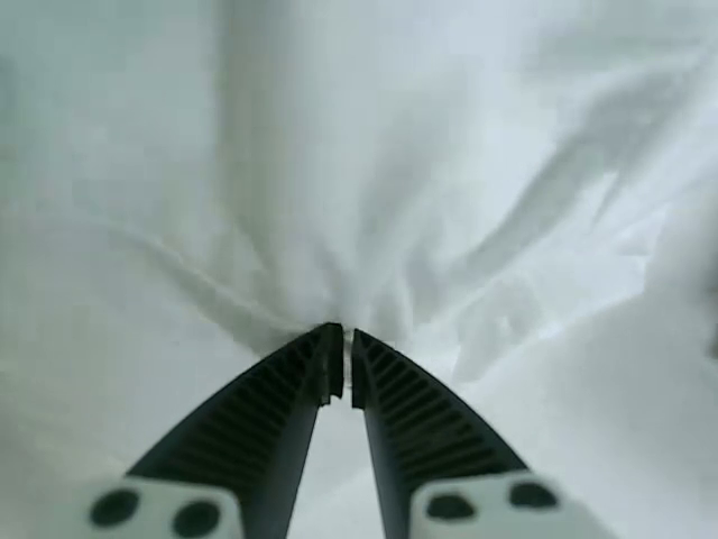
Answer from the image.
Tell me the distance from the viewpoint to the spot at (131, 230). I need it in cm.
Roughly 13.6cm
depth of the spot at (465, 313)
I need it in cm.
Roughly 14.2cm
Next, the distance between the spot at (465, 313) and the spot at (522, 209). I need it in cm.
Roughly 3.3cm
What is the true 3D distance from the spot at (281, 434) to the spot at (152, 137)? I need it in cm.
Roughly 8.2cm
